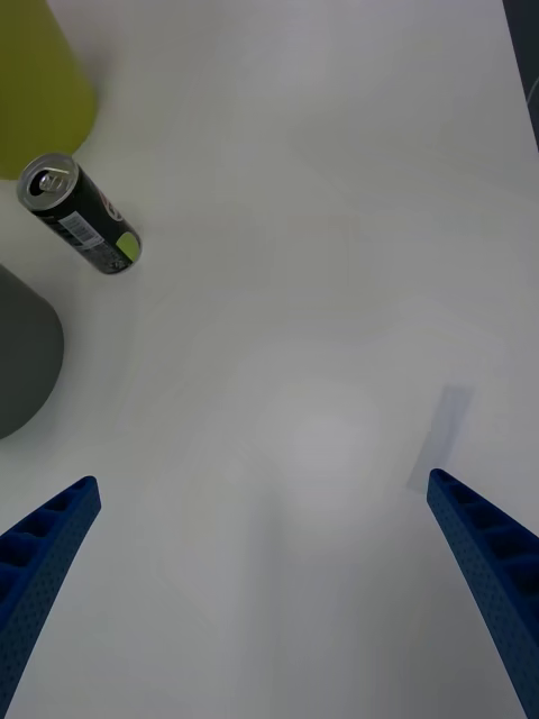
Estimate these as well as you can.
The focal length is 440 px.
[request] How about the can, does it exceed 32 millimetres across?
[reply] Yes.
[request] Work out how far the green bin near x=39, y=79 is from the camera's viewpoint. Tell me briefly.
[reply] Around 411 millimetres.
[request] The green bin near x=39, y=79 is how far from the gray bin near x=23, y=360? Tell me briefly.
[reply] roughly 270 millimetres
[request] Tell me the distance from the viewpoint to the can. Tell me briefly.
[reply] Maybe 341 millimetres.
